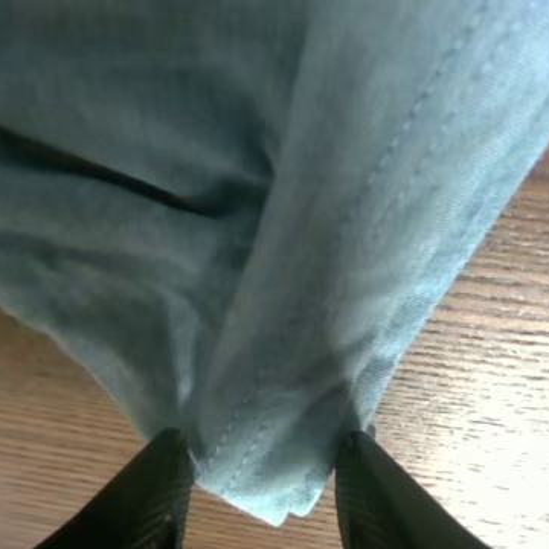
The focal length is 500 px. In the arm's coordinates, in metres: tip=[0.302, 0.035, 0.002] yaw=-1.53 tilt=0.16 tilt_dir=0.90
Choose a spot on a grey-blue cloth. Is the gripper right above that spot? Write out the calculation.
Grey-blue cloth: pixel (209, 176)
Going straight down, the gripper lands at: (261, 444)
Error right in the image ≈ -0.011 m
Error up in the image ≈ 0.050 m
Image right, in the arm's axes = (cos(yaw), sin(yaw)) = (cos(-1.53), sin(-1.53)) = (0.041, -0.999)
Image up, in the arm's axes = (-sin(yaw), cos(yaw)) = (0.999, 0.041)
Move = error right × image right + error up × image up = -0.011 × (0.041, -0.999) + 0.050 × (0.999, 0.041) = (0.049, 0.013) m
Target = tip + move = (0.302, 0.035) + (0.049, 0.013) = (0.351, 0.048) m
Length of the move = √(0.049² + 0.013²) = 0.051 m
Lined up (within 0.02 m)? 0.051 ≥ 0.02, so no
